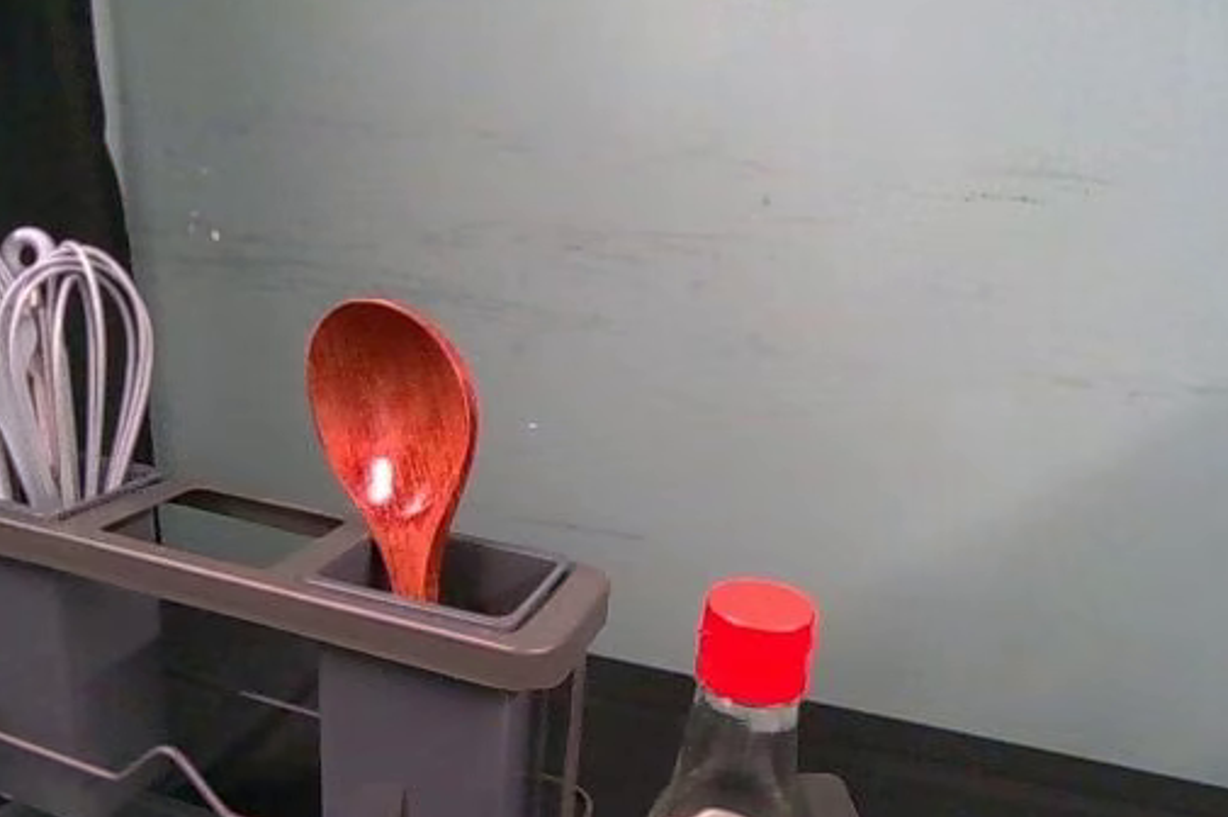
The red cap near x=762, y=623 has a width of 2.7 cm.
Relative to the camera, the red cap near x=762, y=623 sits at a depth of 23.6 cm.
